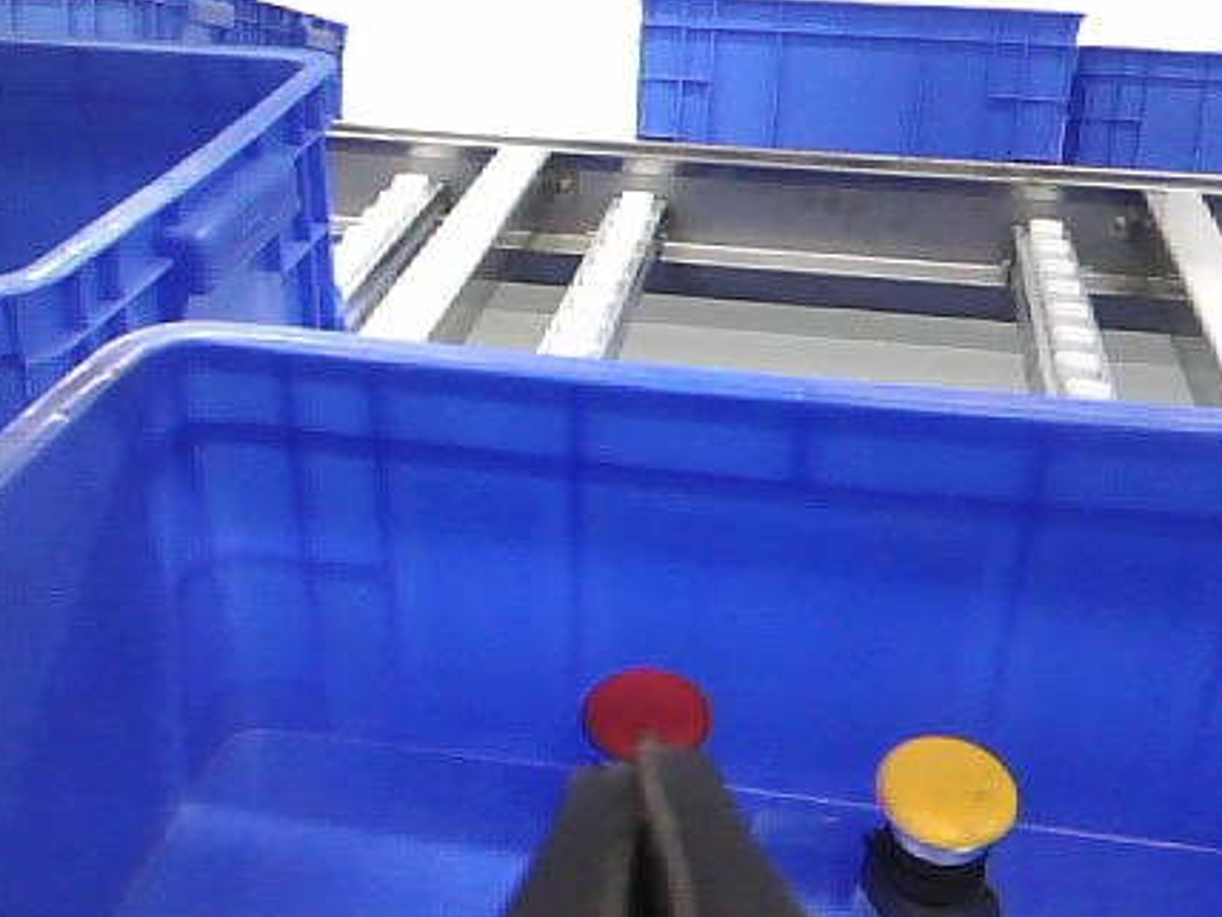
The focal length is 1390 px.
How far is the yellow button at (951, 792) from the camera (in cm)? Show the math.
Physical size ~ 3.7 cm
Edge pixels: (877, 792), (1015, 792)
Size in pixels = 1015 - 877 = 138 px
Depth = focal length * physical size / size in pixels = 1390 * 3.7 / 138 = 37.3 cm
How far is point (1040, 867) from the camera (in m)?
0.452
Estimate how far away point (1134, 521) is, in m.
0.404
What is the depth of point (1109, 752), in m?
0.447
